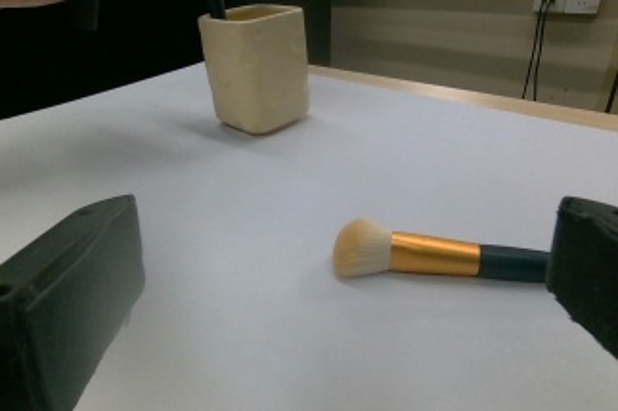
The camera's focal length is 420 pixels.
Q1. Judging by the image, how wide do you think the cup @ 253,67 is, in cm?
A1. About 9.6 cm, judging by the image.

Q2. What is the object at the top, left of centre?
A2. It is a cream-coloured cup-like holder with something dark in it.

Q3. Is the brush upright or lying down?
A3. Lying down

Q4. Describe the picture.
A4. A makeup brush with a gold and dark handle lies on a white surface between two dark gripper fingers, with a cream-coloured holder behind it.

